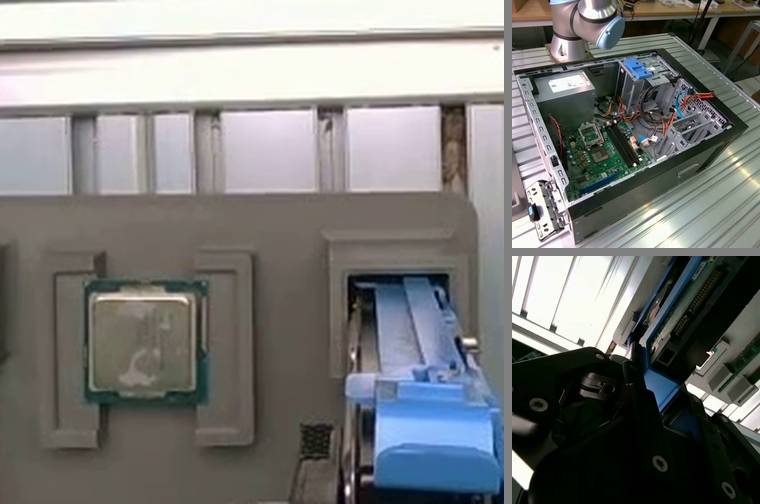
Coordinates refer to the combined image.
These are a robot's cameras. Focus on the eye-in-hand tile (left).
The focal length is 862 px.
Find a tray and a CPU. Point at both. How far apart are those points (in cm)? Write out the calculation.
Tray: at (261, 225), depth ≈ 27.0 cm
CPU: at (144, 339), depth ≈ 25.7 cm
Offset in the image plane ≈ 4.7 cm
Depth offset = 27.0 - 25.7 = 1.3 cm
Straight-line distance = √(offset in the image plane² + depth offset²) = √(4.7² + 1.3²) = 4.9 cm
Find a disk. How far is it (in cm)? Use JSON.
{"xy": [409, 337], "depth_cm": 18.8}
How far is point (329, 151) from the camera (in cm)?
28.1
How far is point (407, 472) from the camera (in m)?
0.123
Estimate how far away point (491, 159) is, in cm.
28.3
